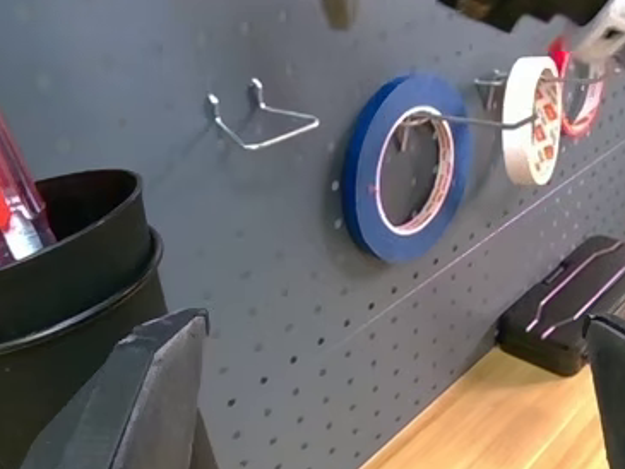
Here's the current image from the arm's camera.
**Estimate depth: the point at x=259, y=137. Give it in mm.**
Depth: 347 millimetres.

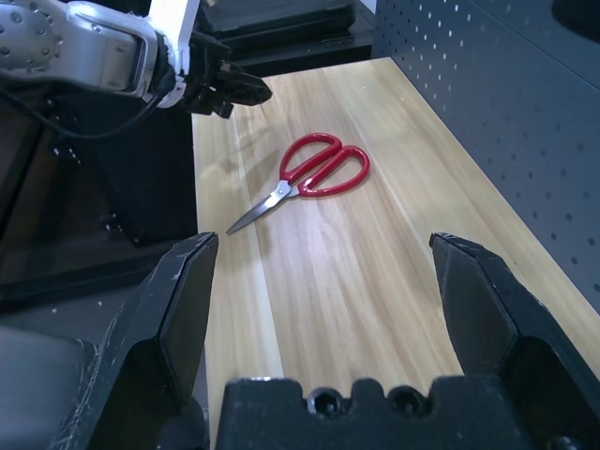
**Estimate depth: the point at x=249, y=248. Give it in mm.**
Depth: 325 millimetres.

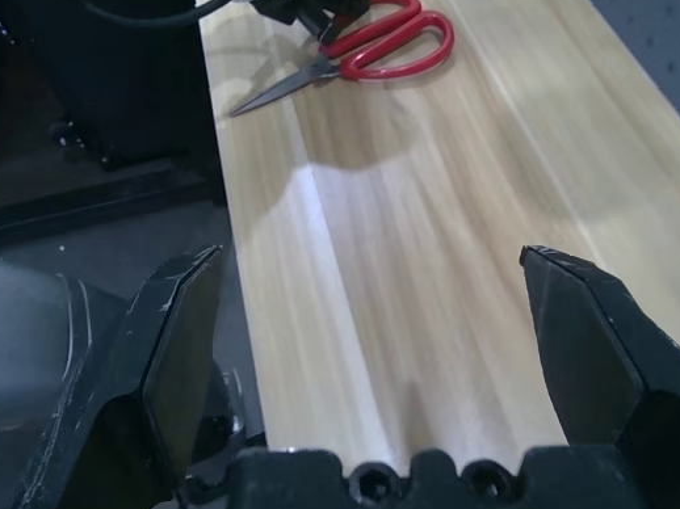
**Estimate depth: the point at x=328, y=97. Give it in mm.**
Depth: 340 millimetres.

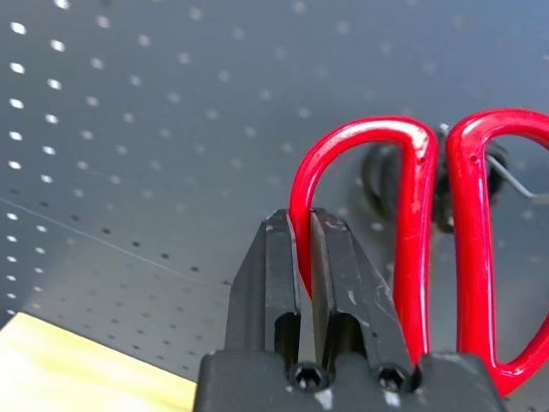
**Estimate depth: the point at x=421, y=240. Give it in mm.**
Depth: 106 millimetres.

